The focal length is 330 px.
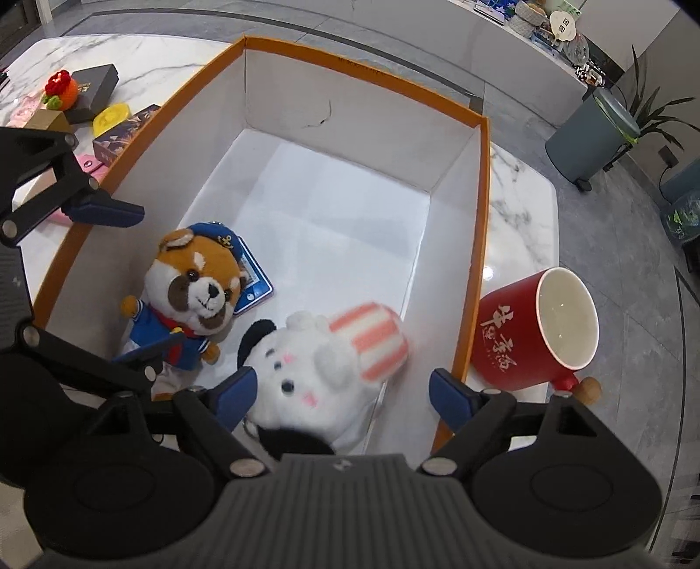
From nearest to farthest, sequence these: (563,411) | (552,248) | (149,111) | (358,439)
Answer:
(563,411) → (358,439) → (149,111) → (552,248)

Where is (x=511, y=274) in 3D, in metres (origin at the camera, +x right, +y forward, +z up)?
(0.171, 0.312, 0.020)

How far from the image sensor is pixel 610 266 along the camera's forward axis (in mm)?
965

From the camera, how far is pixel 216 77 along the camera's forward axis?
7.71 inches

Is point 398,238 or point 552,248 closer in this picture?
point 398,238

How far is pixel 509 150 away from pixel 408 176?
98.4 centimetres

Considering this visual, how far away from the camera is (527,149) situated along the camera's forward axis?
1.053 meters

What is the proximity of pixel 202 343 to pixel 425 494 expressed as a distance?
0.198 meters

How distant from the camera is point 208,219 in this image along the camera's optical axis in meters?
0.261

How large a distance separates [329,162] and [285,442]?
0.825ft

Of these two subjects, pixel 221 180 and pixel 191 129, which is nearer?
pixel 191 129

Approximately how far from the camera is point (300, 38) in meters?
1.011

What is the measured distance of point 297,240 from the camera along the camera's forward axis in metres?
0.272

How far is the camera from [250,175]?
0.927 feet

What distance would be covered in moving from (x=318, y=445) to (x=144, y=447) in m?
0.128

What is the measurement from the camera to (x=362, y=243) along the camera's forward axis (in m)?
0.283

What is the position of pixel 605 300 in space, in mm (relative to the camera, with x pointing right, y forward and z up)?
(920, 898, -23)

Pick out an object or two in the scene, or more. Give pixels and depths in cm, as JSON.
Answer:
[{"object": "sailor suit", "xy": [155, 330], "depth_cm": 18.6}, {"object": "orange-rimmed box", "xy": [480, 244], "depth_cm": 17.4}, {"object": "blue card", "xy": [253, 285], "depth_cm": 24.7}, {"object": "striped hat", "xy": [373, 341], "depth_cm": 19.6}]
